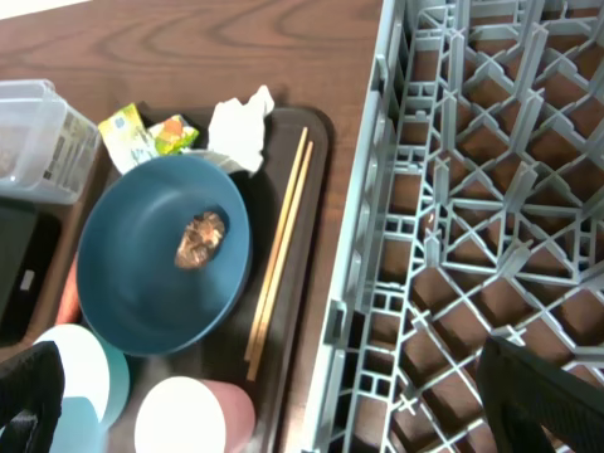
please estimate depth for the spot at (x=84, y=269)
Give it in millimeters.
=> 415
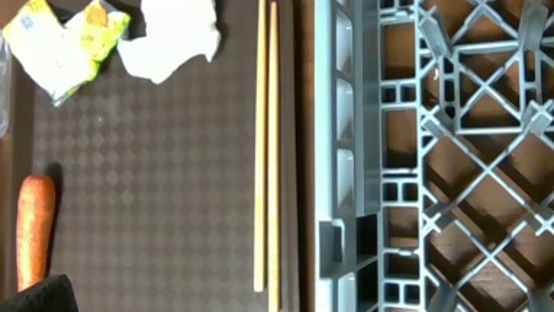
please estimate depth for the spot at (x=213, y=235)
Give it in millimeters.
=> 387
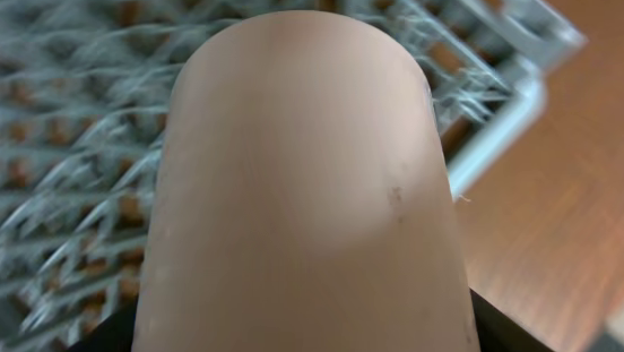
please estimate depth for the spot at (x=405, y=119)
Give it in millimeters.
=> 78
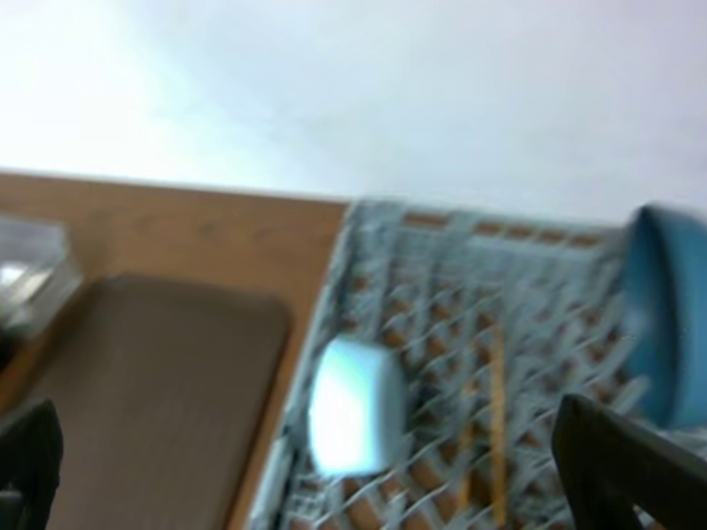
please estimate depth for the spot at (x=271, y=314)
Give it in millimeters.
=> 637
